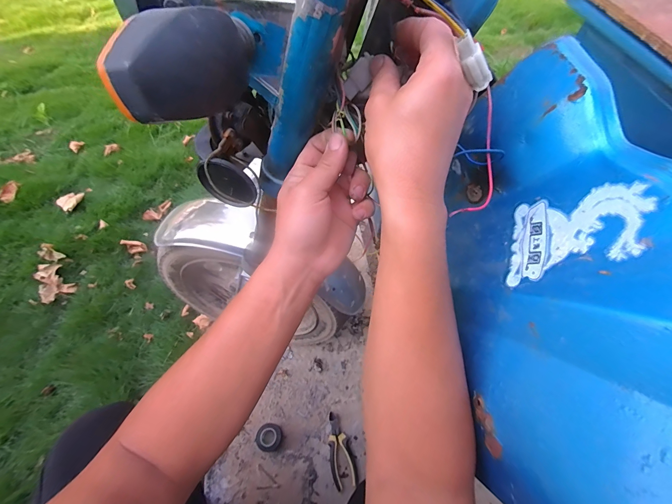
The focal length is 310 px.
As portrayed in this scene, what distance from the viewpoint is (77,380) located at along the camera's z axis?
35.93 inches

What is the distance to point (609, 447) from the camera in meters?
0.16

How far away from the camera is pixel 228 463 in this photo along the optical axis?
0.71 metres

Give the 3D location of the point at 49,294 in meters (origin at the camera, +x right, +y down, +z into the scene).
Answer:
(-1.004, 0.147, 1.080)

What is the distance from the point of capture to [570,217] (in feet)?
0.73

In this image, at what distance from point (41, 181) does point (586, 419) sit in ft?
6.40

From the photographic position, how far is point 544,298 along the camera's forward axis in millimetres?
205

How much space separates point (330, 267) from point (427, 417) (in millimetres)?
137

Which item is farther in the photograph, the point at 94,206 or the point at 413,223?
the point at 94,206

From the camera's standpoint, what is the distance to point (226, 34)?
0.17m

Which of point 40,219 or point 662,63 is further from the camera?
point 40,219

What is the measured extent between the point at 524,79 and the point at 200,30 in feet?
0.82

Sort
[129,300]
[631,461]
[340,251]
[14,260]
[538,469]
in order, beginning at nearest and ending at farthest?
1. [631,461]
2. [538,469]
3. [340,251]
4. [129,300]
5. [14,260]

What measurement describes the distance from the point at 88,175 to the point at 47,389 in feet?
3.01

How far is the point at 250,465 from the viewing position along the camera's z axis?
0.72 m

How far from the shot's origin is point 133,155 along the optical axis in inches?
56.24

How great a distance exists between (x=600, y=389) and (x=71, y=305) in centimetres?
141.5

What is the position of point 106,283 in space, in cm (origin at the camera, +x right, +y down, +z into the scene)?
(-82.0, 11.3, 110.1)

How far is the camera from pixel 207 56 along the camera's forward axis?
6.63 inches

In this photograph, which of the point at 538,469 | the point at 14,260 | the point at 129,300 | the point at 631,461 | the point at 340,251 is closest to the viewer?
the point at 631,461

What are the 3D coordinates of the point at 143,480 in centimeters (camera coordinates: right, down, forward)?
(-15.1, 17.9, 24.1)

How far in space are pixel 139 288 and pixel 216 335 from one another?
3.299 feet
